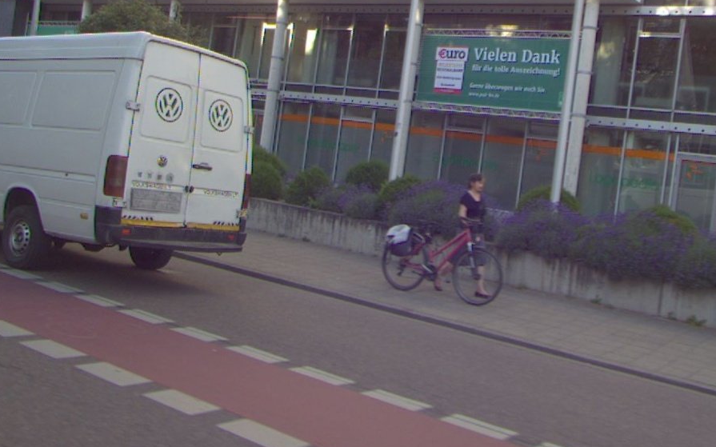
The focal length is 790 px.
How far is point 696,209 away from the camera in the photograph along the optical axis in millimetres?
19451

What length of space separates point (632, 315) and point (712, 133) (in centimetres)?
1048

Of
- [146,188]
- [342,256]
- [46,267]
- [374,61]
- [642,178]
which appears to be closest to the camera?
[146,188]

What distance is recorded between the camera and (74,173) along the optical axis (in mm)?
8419

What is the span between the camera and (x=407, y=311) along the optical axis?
9601mm

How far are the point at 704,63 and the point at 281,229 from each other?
18.4 m

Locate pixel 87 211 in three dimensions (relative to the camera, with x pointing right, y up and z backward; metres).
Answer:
(-2.71, 0.13, -8.27)

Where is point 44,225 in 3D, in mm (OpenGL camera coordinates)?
(-3291, 0, -8715)

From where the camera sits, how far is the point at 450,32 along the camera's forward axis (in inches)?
899

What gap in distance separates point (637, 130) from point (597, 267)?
421 inches

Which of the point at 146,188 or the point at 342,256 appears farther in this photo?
the point at 342,256

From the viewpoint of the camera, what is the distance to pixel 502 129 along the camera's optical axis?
78.4 feet

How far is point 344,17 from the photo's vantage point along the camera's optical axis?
91.5ft

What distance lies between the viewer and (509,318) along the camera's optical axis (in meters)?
9.75

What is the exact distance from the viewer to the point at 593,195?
2124 centimetres

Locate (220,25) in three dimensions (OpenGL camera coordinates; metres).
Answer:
(-5.17, 7.23, -30.16)

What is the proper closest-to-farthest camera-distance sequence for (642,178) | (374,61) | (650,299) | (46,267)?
1. (46,267)
2. (650,299)
3. (642,178)
4. (374,61)

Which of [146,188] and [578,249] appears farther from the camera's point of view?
[578,249]

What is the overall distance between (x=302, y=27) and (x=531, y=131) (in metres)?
12.9

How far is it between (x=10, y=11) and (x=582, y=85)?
2727 cm

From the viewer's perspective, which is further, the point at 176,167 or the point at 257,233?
the point at 257,233

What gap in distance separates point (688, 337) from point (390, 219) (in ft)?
16.9

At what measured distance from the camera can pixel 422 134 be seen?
969 inches
